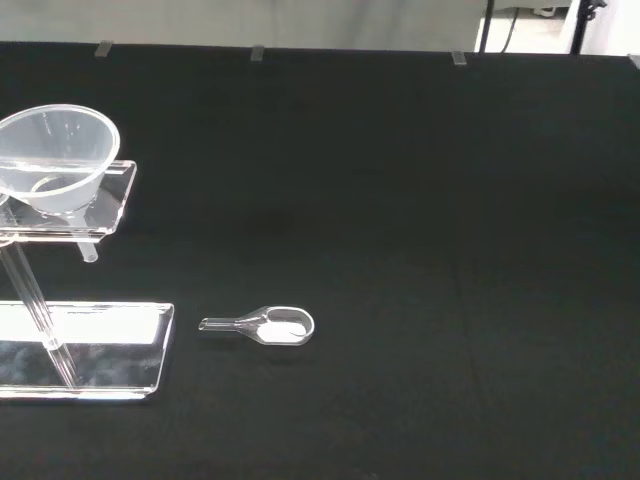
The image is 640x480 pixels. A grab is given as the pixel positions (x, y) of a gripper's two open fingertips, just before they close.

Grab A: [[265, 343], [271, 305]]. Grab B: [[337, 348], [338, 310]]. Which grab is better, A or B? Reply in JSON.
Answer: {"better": "A", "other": "misses"}

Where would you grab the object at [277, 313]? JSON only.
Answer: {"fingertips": [[270, 339], [281, 305]]}

